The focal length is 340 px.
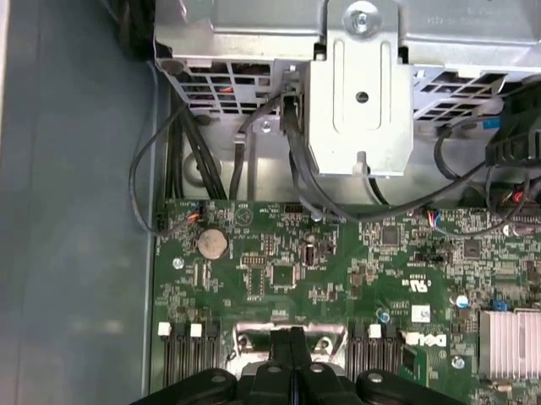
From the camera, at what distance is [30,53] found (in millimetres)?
102

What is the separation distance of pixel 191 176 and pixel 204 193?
16 mm

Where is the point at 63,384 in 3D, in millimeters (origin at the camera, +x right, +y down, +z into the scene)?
(-79, 69, 128)

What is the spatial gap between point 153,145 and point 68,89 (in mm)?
99

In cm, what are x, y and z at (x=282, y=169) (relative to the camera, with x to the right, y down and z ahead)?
(1.0, -2.7, 24.8)

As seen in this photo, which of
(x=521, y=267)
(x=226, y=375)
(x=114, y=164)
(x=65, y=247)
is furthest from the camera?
(x=521, y=267)

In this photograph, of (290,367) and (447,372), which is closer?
(290,367)

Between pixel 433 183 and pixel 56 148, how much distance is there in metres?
0.237

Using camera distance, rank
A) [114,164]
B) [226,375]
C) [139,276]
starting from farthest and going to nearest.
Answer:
[139,276]
[114,164]
[226,375]

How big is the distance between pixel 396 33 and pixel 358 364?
0.199 m

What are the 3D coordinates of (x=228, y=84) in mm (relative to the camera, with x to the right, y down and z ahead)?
(-23, -69, 190)

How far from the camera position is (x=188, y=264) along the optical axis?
0.231m

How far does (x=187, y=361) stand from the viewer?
0.736ft

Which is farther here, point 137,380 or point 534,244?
point 534,244

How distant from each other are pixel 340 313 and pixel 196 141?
158mm

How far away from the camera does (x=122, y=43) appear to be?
0.558 ft

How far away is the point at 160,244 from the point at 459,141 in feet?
0.763

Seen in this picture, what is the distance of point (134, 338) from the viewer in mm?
205

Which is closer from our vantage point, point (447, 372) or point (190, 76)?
point (190, 76)

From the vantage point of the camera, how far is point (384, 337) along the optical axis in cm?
21.7

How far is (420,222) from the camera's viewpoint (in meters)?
0.234

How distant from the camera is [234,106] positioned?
22.6 centimetres

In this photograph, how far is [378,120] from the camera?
0.503 feet
